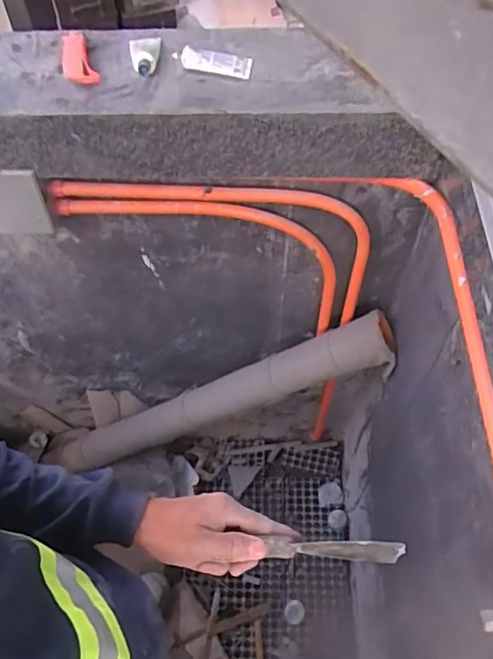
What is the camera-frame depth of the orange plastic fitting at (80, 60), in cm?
72.1
